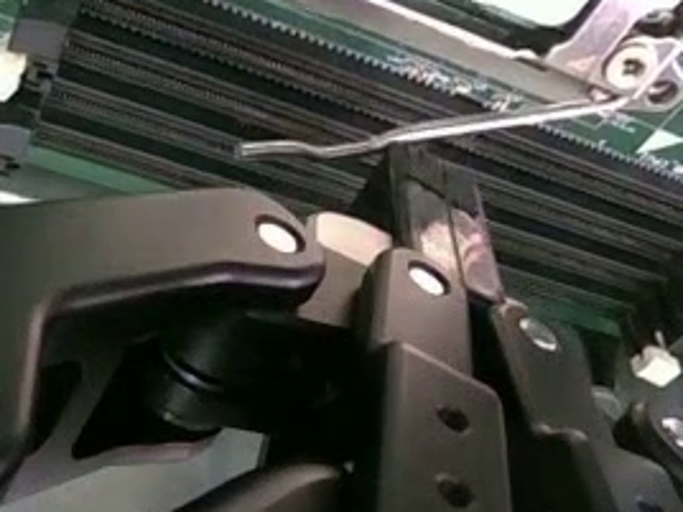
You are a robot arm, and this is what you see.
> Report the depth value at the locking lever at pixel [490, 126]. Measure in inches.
Roughly 6.9 inches.
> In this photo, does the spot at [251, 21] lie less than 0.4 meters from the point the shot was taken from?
yes
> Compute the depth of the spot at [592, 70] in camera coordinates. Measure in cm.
Depth: 16.6 centimeters.
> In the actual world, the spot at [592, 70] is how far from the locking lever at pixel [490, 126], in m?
~0.020 meters
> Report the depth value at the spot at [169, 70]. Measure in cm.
16.2 centimeters or so.
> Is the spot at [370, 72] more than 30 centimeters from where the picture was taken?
no
